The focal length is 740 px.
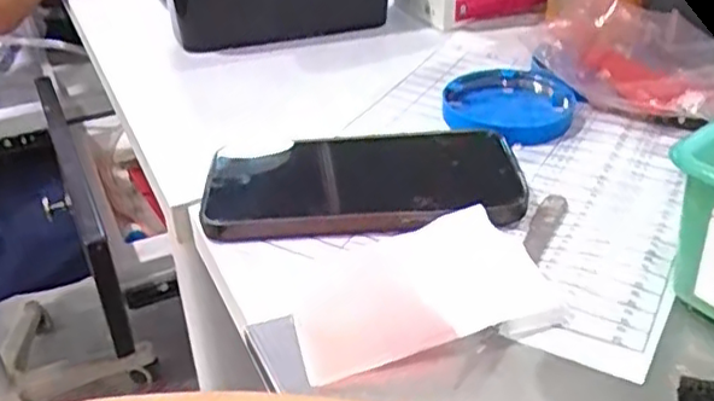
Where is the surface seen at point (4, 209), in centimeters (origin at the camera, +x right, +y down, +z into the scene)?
(-40.5, 1.0, 84.7)

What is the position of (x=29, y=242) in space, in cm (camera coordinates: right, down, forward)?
(-38.1, 4.8, 85.8)

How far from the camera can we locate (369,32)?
1.949 feet

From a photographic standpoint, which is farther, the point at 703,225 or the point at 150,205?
the point at 150,205

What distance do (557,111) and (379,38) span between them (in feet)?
0.598

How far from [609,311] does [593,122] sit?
17.8 centimetres

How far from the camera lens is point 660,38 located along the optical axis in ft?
1.613

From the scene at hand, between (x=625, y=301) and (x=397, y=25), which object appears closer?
(x=625, y=301)

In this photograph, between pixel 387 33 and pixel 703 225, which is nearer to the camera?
pixel 703 225

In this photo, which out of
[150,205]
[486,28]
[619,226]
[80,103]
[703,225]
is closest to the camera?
[703,225]

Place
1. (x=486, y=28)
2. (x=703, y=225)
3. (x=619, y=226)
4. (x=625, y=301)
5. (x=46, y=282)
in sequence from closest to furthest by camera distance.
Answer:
(x=703, y=225)
(x=625, y=301)
(x=619, y=226)
(x=486, y=28)
(x=46, y=282)

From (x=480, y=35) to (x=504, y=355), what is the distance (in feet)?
1.103

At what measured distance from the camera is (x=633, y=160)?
414 mm

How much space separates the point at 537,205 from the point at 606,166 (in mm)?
64

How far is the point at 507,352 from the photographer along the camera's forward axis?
11.23 inches

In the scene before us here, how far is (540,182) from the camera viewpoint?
39.4cm

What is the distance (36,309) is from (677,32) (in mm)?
1424

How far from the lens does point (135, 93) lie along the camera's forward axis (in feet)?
2.323

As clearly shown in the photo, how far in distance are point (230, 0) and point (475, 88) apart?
0.214 metres

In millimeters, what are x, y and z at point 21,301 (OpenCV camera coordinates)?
(-666, 200, 1464)

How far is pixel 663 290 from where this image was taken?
0.311m

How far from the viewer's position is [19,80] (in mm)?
954

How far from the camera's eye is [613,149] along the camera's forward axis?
0.423 metres
